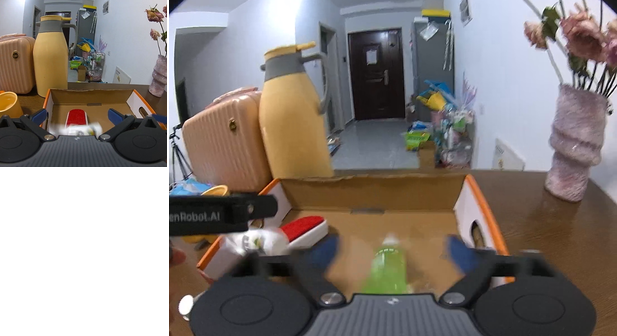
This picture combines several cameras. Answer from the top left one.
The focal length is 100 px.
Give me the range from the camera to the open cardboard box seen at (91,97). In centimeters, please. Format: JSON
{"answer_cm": 34.5}
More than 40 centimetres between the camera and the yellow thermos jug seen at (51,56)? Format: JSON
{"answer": false}
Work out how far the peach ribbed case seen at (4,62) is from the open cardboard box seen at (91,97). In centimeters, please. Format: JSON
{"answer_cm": 35.5}
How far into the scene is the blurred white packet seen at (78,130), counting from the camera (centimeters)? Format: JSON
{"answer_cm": 19.1}
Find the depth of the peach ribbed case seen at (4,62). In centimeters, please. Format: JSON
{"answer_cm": 26.5}
